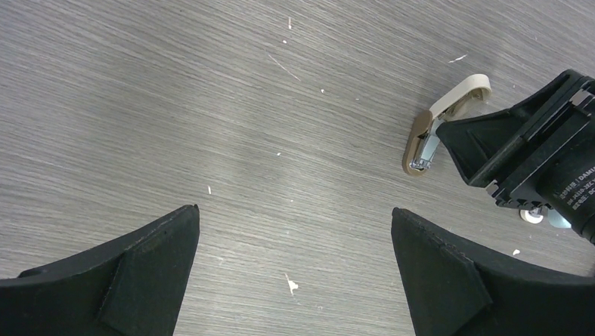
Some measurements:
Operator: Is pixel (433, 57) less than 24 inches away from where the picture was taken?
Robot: Yes.
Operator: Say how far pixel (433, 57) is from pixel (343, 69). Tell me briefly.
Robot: Best guess: 4.1 inches.
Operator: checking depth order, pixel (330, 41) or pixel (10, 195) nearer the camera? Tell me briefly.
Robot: Pixel (10, 195) is nearer.
